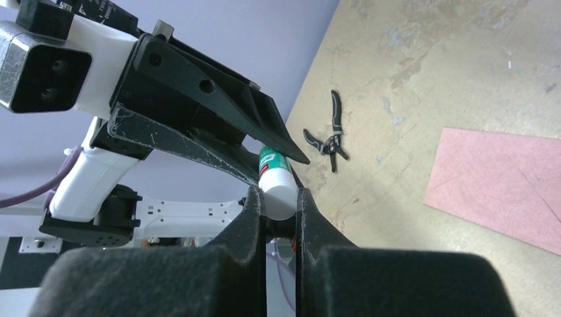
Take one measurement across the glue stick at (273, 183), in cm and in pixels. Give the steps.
Actual size: about 1.8 cm
Edge pixels: (259, 186), (294, 179)
Size in the image = sqrt((294 - 259)^2 + (186 - 179)^2) = 36 px
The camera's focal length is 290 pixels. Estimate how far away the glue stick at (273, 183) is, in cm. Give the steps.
Depth = focal length * actual size / size in the image = 290 * 1.8 / 36 = 14.5 cm
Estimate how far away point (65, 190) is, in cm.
36.7
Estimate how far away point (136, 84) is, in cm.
18.2
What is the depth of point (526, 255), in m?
0.297
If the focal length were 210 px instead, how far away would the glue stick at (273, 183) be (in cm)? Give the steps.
Depth = focal length * actual size / size in the image = 210 * 1.8 / 36 = 10.5 cm
